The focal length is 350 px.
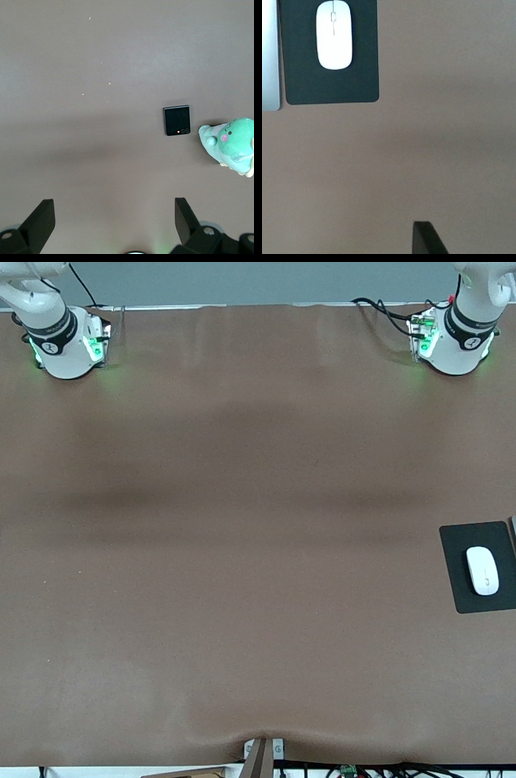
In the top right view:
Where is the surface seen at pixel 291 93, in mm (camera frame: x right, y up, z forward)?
(-172, 58, 601)

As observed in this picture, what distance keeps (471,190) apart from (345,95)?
288 millimetres

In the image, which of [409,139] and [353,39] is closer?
[353,39]

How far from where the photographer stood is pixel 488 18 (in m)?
0.605

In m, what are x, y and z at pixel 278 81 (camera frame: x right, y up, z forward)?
(-0.190, 0.079, 0.585)

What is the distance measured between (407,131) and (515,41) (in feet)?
0.771

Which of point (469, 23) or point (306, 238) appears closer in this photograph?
point (469, 23)

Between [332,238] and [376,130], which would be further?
[332,238]

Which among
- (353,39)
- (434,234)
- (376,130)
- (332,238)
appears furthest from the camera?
(332,238)

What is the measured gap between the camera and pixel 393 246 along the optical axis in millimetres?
694

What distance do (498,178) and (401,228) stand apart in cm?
19.9

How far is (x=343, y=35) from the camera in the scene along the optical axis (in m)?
0.571

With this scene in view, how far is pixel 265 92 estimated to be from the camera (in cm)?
58.7

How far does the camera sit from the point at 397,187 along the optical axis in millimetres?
664

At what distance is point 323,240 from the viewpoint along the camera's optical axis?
0.677 metres

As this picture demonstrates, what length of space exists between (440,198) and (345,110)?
0.785 ft

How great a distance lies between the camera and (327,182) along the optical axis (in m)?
0.649

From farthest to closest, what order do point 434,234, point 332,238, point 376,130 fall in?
point 332,238 > point 376,130 > point 434,234

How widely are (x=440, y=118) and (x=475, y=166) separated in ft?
0.365

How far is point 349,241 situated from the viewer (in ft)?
2.240

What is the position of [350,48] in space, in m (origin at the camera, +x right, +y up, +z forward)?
(-0.065, 0.131, 0.579)

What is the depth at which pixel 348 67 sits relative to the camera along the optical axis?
60.0 centimetres

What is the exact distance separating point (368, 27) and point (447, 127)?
0.223 metres
